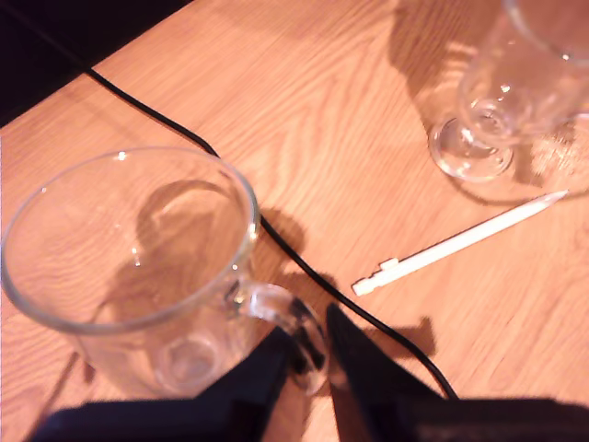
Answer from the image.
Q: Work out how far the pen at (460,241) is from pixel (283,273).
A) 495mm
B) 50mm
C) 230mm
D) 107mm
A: D
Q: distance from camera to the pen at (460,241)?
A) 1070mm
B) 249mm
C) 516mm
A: B
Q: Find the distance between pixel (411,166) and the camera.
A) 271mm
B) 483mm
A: A
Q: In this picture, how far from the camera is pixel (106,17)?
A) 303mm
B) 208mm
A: A
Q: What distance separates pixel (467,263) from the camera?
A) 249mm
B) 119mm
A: A
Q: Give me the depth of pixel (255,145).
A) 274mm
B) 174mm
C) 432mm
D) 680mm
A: A
